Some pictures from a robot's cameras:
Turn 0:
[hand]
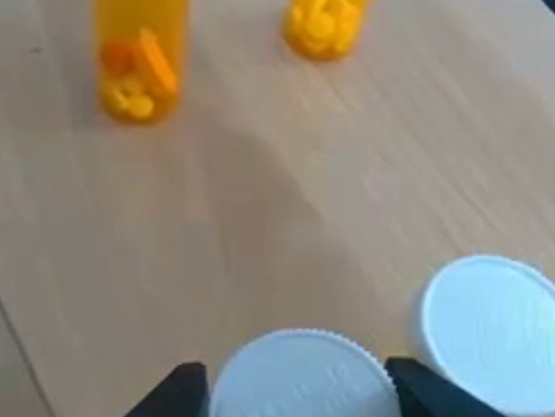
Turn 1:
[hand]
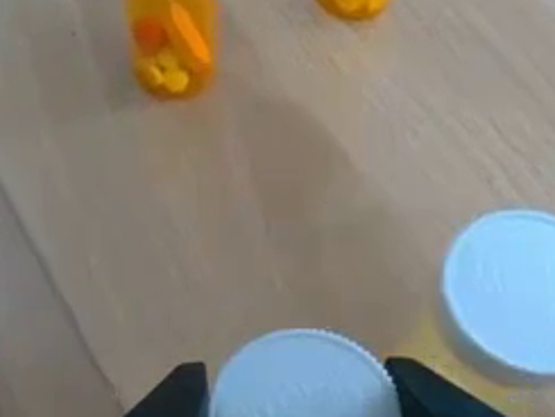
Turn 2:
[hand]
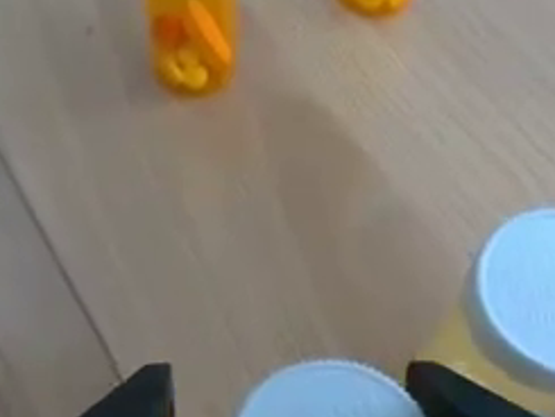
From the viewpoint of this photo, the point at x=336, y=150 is 19.3 cm away.
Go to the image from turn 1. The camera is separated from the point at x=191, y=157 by 19.0 cm.
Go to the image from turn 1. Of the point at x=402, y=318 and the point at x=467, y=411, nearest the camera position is the point at x=467, y=411.
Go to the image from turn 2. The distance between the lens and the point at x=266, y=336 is 16.3 cm.
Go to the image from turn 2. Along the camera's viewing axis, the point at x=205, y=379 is 15.6 cm out.
